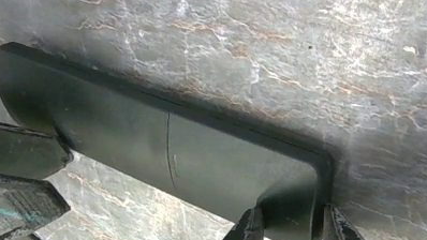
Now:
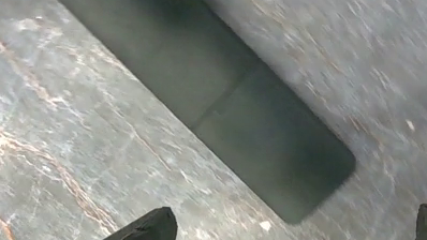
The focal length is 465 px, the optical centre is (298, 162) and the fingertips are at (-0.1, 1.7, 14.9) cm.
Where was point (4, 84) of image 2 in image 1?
[97, 205]
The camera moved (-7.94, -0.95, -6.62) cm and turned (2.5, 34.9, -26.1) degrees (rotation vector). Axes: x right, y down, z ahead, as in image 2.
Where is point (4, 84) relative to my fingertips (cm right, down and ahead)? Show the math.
In image 1: (97, 205)
Lens distortion: small
Corrected for the turn = (97, 205) rotated by (-2.5, -34.9, 26.1) degrees = (-443, 5)
Parallax in x = -443 − 4 = -447 px
Pixels from centre = -443 − 298 = -741 px
Depth = (focal length × move right − pixels from centre × move ahead) ÷ parallax = (465 × (-7.94) − (-741) × (-6.62)) ÷ (-447) = (-3692.1 − 4905.42) ÷ (-447) = -8597.52 ÷ (-447) = 19.2 cm
Right of the camera = (x − centre x) × depth ÷ focal length = (4 − 298) × 19.2 ÷ 465 = -12.1 cm
Down from the camera = (y − centre y) × depth ÷ focal length = (84 − 162) × 19.2 ÷ 465 = -3.2 cm
Offset = (right, down, depth) − fingertips = (-12.1, -3.2, 19.2) − (-0.1, 1.7, 14.9) = (-12.0, -4.9, 4.3) cm
Would closing now pinch that exact spot? no
